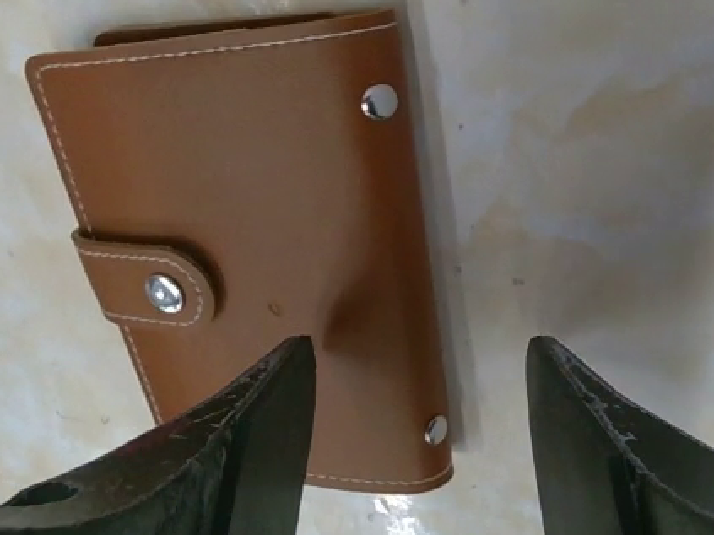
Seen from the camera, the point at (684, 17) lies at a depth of 11.3 centimeters.
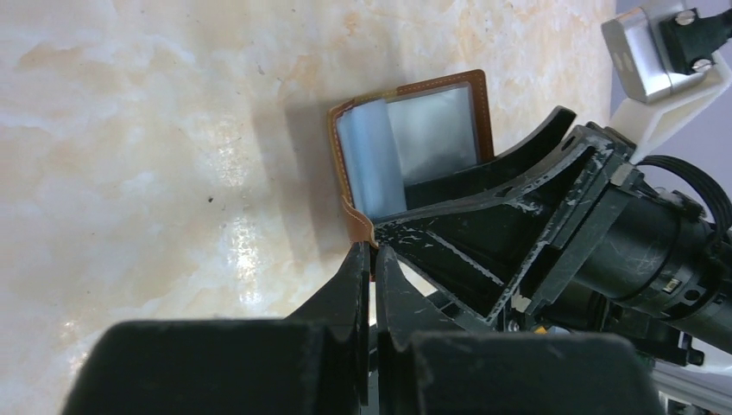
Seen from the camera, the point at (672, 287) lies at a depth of 17.3 centimeters.
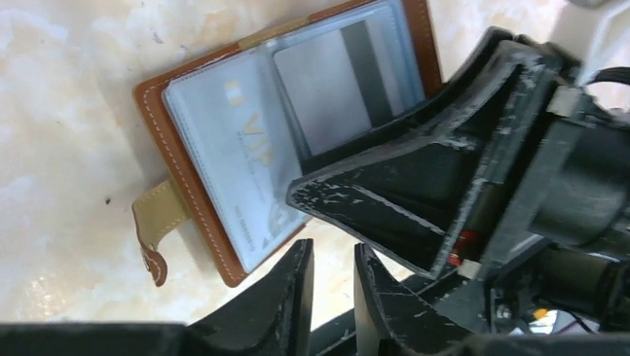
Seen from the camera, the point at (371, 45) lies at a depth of 23.2 centimeters.
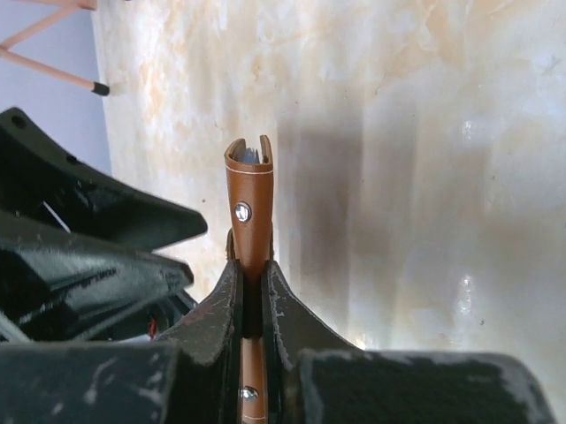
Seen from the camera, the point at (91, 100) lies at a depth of 72.4 centimeters.
